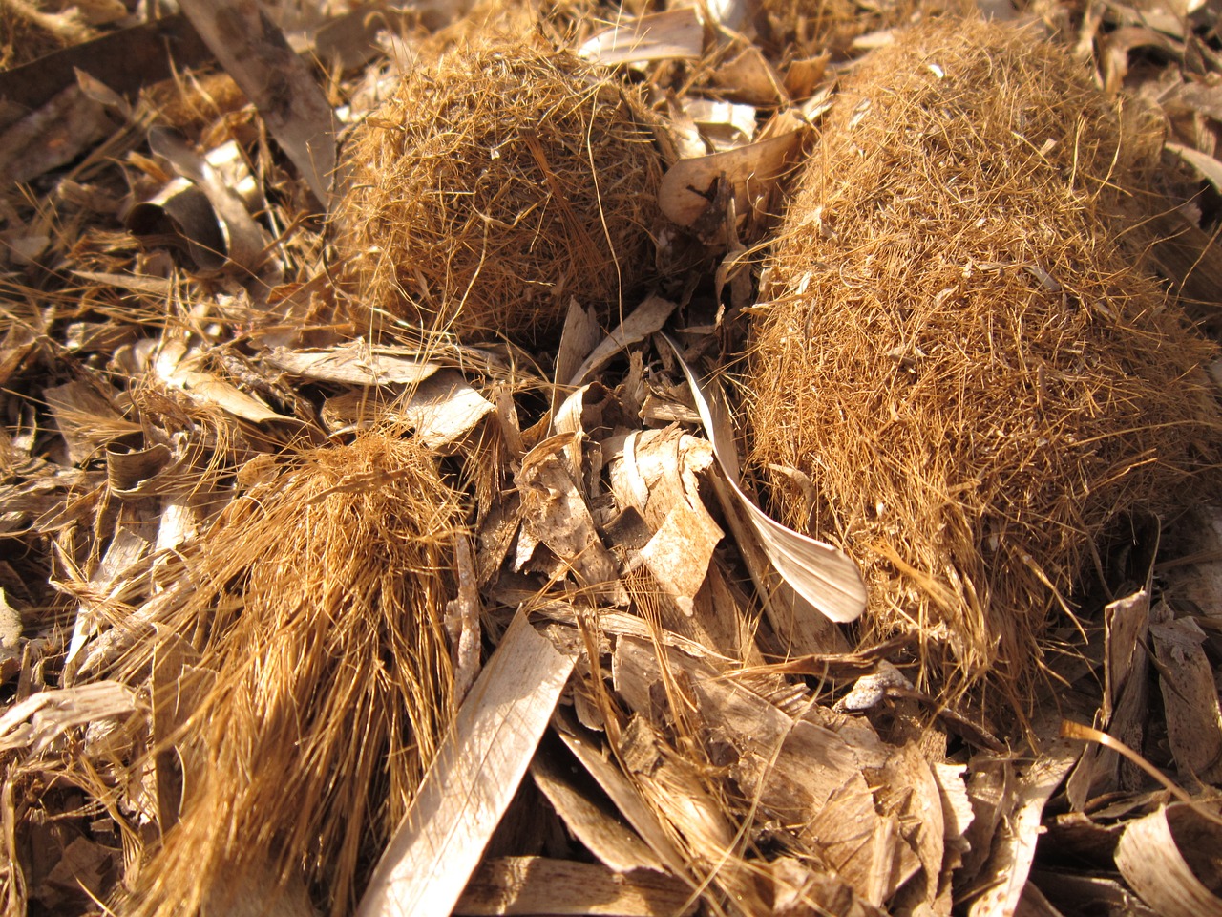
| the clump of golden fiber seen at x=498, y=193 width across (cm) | 5.1 |
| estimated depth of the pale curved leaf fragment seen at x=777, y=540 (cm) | 12.1 |
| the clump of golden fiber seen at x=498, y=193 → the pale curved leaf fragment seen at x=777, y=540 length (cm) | 6.5 |
